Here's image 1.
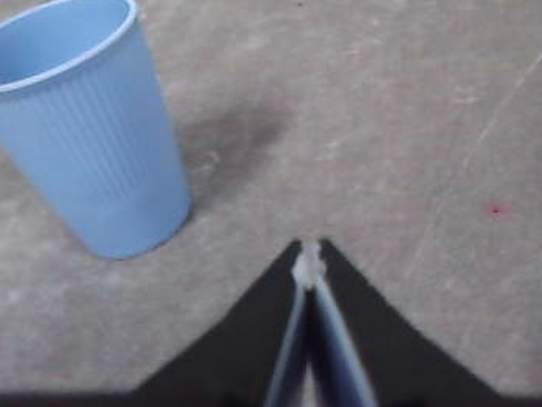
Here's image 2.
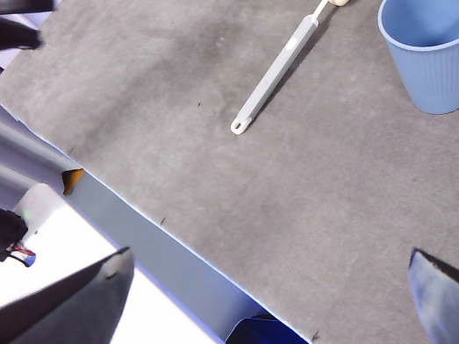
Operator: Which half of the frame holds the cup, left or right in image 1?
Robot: left
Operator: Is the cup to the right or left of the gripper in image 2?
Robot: right
